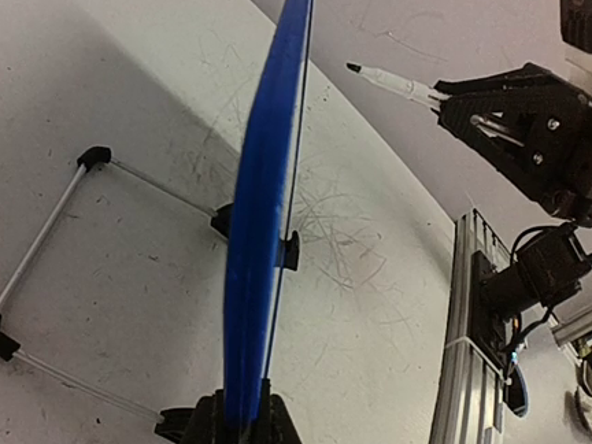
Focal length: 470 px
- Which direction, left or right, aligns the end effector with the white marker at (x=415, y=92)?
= right
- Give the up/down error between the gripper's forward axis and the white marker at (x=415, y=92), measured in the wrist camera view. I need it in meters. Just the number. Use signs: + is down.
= -0.026
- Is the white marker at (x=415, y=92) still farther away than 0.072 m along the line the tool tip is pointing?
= Yes.
